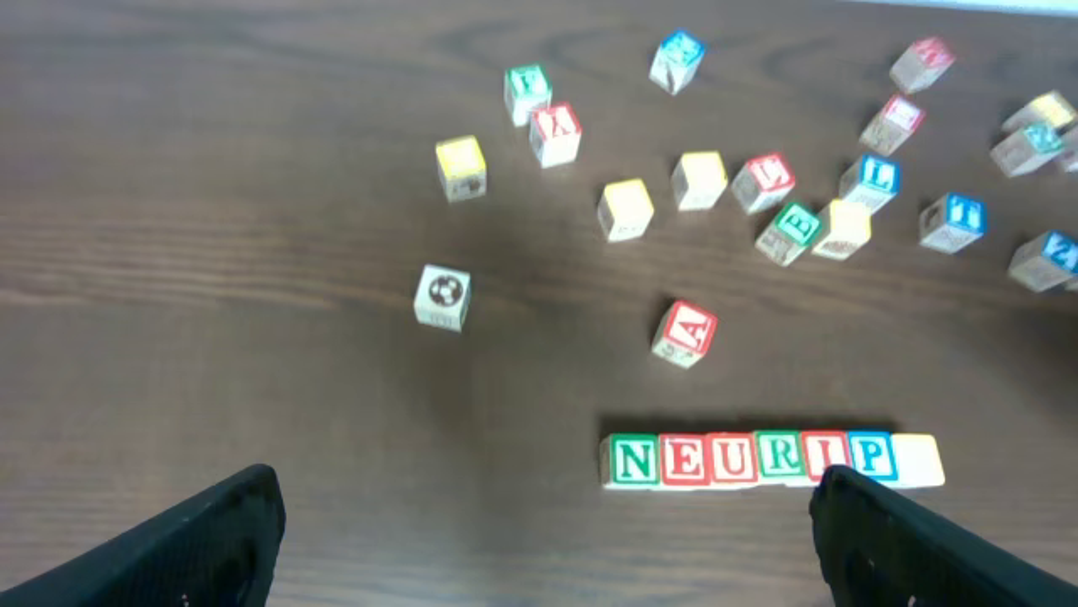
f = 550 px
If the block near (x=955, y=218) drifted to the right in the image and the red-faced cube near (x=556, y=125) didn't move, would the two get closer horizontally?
no
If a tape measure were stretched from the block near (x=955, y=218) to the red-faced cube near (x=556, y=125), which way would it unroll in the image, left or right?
left
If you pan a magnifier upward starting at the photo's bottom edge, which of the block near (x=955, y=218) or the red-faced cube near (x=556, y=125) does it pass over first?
the block
